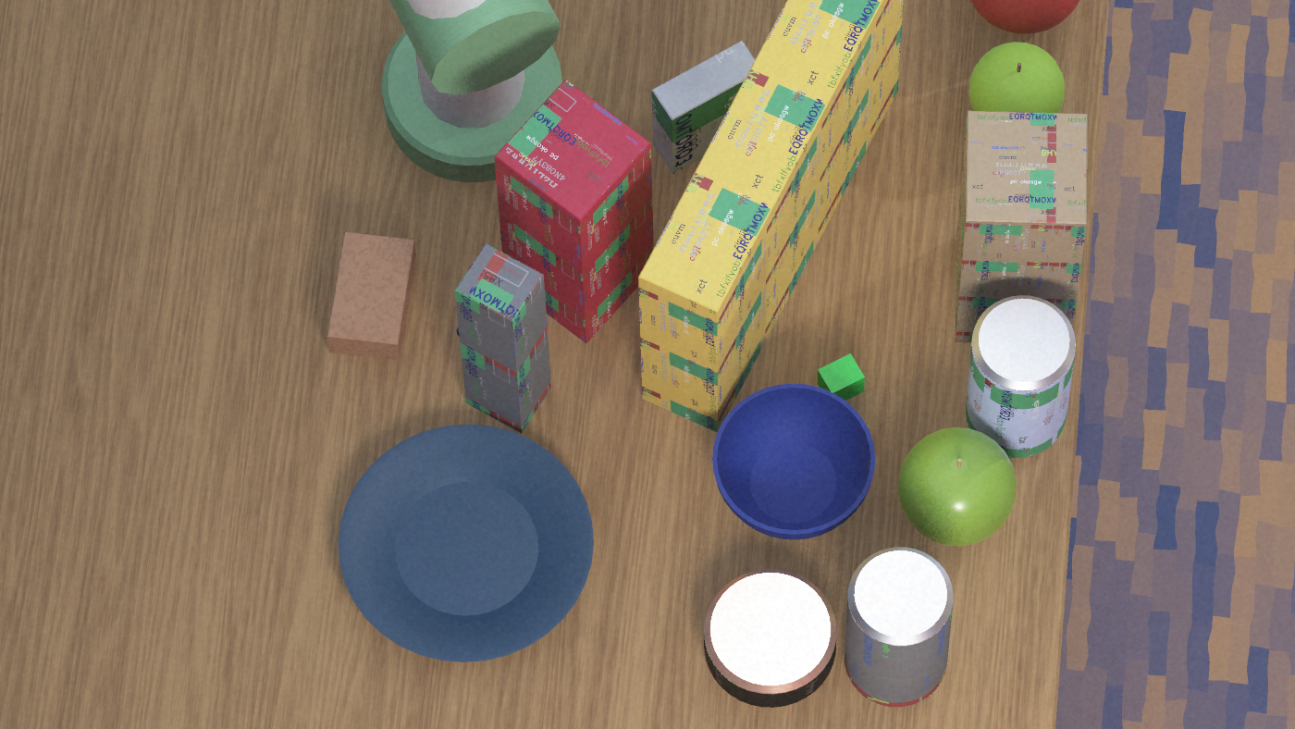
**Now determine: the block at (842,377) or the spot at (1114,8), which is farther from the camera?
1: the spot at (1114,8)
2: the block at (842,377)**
1: the spot at (1114,8)

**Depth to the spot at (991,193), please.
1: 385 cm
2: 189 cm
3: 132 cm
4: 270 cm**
1: 385 cm

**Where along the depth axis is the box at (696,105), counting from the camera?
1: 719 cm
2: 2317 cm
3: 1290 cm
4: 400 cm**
4: 400 cm

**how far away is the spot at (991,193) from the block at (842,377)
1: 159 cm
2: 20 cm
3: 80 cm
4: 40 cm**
2: 20 cm

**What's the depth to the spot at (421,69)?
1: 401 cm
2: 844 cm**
1: 401 cm

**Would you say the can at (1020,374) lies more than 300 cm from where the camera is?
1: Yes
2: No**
1: Yes

